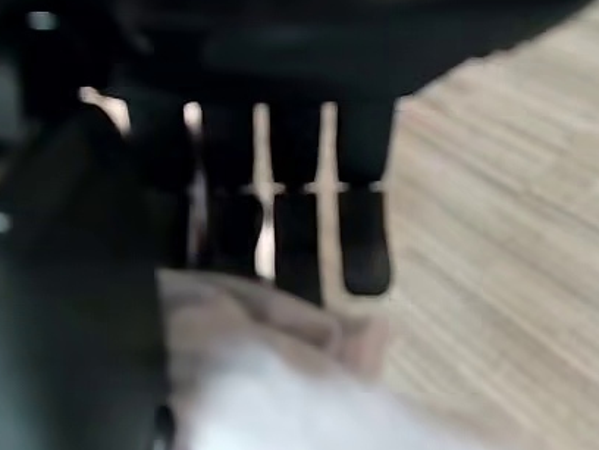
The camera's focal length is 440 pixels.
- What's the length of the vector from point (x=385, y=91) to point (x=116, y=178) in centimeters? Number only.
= 4.8
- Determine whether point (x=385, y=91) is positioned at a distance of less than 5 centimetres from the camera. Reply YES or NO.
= NO.
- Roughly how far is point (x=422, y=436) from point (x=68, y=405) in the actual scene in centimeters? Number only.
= 7.6
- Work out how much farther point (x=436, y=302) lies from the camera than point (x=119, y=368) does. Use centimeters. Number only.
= 64.5
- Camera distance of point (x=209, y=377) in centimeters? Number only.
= 9.2
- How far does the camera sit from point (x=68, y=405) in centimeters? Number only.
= 6.4
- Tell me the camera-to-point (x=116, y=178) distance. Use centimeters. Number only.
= 6.9
